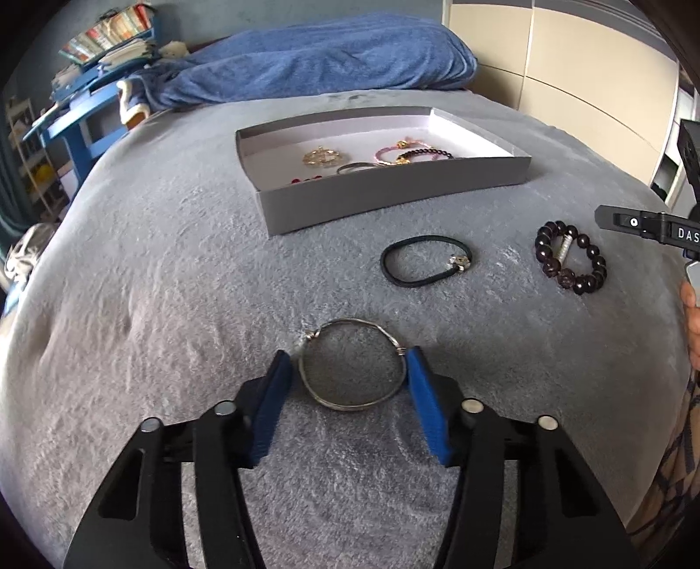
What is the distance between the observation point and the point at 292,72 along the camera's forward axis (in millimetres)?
684

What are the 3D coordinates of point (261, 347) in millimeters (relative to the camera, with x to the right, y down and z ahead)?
(-42, 28, 122)

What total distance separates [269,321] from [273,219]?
0.225 ft

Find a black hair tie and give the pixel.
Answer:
(425, 262)

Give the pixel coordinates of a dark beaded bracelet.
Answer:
(571,258)

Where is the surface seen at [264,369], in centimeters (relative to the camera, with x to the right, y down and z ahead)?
(-3.9, 3.7, 11.5)

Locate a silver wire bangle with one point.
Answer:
(351, 366)

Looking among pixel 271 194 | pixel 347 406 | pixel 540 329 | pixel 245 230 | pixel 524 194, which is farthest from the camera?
pixel 524 194

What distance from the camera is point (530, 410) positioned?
0.311 ft

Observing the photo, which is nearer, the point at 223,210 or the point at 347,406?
the point at 347,406

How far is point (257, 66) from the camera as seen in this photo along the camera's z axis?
66.2 cm

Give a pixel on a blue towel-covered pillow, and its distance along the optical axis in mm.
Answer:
(315, 61), 683 mm

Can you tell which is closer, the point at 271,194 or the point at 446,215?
the point at 271,194

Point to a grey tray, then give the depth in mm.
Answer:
[393,187], 185 mm

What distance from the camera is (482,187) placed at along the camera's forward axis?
22.6 cm

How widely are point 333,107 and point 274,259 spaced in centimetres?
46.4

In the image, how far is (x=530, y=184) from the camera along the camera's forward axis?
25.2cm

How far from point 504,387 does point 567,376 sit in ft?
0.143

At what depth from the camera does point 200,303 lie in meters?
0.140

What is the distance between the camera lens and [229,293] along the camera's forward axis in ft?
0.477

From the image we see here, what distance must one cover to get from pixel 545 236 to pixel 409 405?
0.171 metres

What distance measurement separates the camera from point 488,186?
0.751ft
